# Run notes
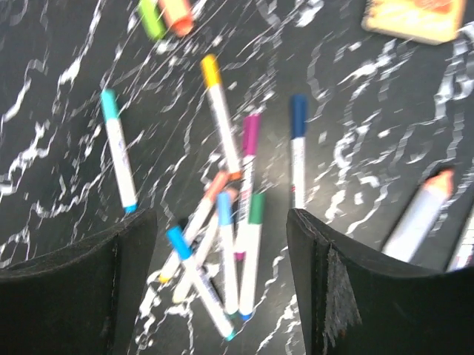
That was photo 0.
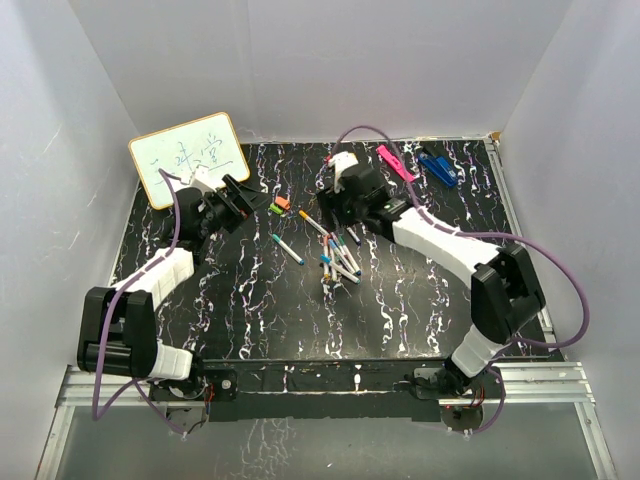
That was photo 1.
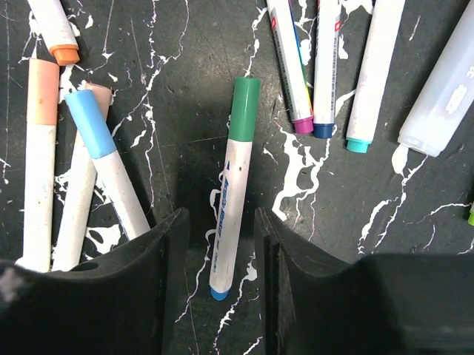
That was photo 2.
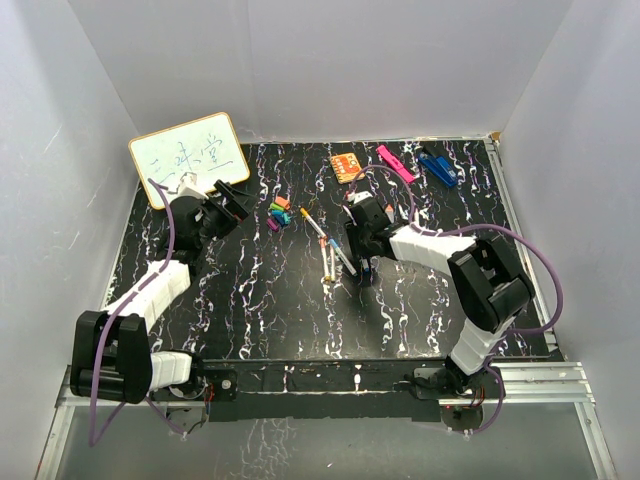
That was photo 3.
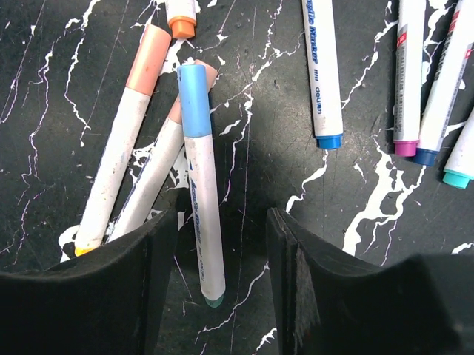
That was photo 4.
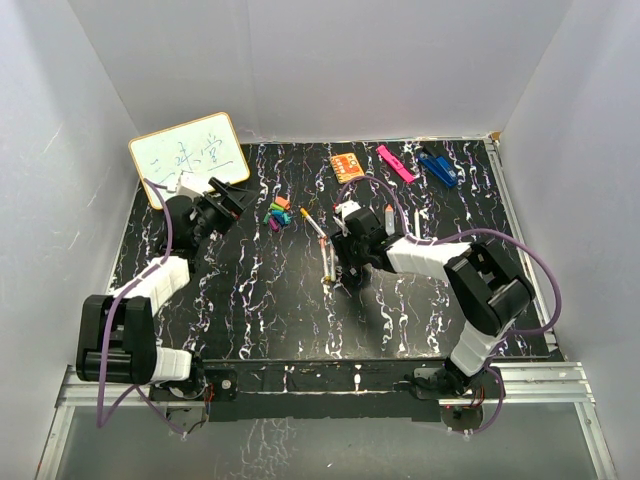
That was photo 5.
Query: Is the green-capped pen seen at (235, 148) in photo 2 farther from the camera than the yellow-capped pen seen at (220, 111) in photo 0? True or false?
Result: false
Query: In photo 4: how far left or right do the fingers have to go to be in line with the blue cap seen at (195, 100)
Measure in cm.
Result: left by 1.0 cm
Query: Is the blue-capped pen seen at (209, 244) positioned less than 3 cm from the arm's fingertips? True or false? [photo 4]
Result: true
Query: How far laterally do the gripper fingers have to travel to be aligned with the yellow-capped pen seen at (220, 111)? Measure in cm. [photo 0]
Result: left by 0.6 cm
